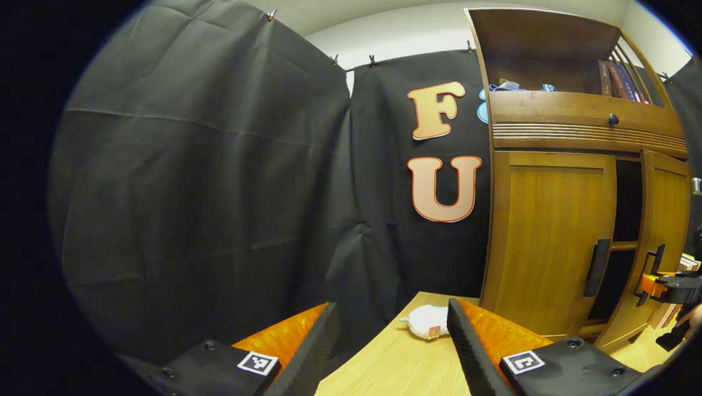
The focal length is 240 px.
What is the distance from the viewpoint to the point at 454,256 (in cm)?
93.8

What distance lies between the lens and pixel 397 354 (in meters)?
0.498

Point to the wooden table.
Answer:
(394, 385)

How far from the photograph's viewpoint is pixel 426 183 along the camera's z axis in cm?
98.9

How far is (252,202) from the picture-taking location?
0.708 m

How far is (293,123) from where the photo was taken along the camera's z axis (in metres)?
0.871

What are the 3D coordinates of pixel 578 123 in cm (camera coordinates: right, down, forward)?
(43.8, -17.5, 27.0)

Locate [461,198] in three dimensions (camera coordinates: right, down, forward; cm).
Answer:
(45.8, 0.2, 89.3)

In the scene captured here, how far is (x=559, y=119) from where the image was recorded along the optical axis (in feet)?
0.974

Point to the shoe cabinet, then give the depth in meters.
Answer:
(568, 130), 0.286 meters

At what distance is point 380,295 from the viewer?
110.5 centimetres

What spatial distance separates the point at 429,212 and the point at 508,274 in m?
0.623

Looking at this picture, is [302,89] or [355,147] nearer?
[302,89]

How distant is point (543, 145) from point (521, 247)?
0.236 meters

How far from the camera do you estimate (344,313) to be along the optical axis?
1008 mm

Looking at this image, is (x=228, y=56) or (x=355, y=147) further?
(x=355, y=147)

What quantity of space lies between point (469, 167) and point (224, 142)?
2.988 feet

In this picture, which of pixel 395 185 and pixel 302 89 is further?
pixel 395 185

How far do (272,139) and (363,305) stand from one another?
3.138 feet
